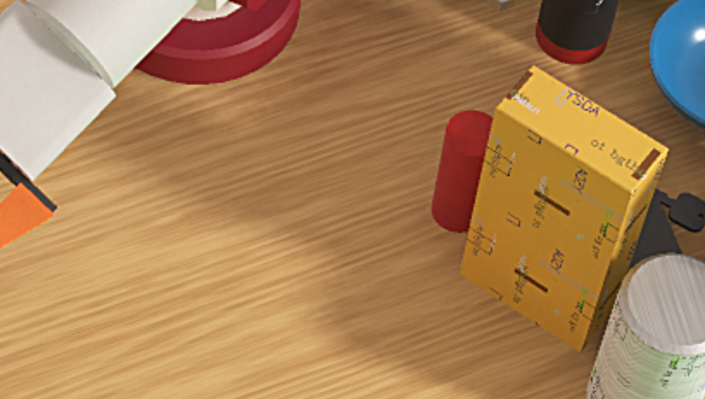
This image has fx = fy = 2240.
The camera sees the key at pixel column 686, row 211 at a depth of 1.4 m.
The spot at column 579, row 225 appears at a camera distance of 1.3 m.
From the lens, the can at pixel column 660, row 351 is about 1.2 m away.
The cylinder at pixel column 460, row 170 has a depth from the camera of 1.3 m.
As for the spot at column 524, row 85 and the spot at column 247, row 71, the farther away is the spot at column 247, row 71.
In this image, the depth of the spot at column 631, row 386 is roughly 1.3 m.
